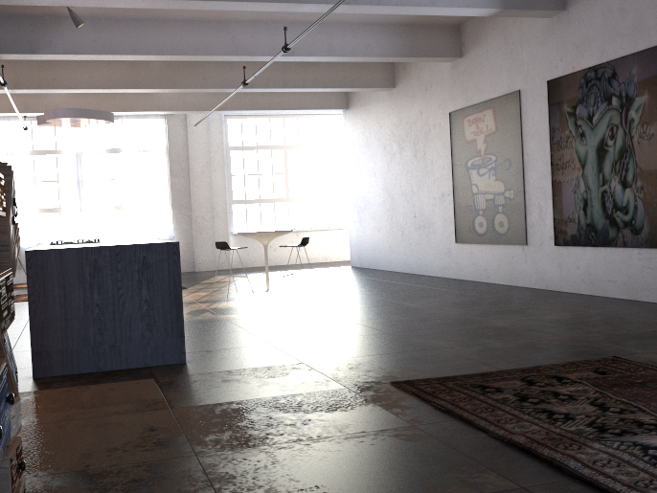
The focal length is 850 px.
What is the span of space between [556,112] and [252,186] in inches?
453

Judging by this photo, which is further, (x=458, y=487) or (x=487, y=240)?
(x=487, y=240)

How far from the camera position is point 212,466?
12.4ft

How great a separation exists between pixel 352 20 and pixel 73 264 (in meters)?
7.23

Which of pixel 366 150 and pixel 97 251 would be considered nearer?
pixel 97 251

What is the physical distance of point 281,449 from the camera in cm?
401

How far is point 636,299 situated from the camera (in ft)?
30.5

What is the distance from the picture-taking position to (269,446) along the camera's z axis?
407 cm

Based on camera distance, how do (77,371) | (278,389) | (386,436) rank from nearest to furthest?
(386,436) < (278,389) < (77,371)

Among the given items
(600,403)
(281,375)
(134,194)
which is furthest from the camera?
(134,194)

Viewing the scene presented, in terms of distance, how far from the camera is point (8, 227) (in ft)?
8.01

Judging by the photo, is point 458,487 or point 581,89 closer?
point 458,487

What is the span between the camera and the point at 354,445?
4.00 metres

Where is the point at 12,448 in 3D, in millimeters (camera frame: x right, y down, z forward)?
(-951, 610, 2584)

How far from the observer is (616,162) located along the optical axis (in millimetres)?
9501

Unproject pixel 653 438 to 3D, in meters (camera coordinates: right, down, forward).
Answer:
(1.44, 0.85, 3.72)

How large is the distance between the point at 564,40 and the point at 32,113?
10850 mm

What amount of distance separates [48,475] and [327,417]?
1469 millimetres

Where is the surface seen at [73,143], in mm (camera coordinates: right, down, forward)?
(-5863, -2378, 19598)

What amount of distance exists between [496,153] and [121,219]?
1074 centimetres

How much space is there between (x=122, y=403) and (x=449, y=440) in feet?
7.41

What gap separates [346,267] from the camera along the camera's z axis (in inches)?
734

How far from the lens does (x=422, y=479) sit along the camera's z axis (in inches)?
135
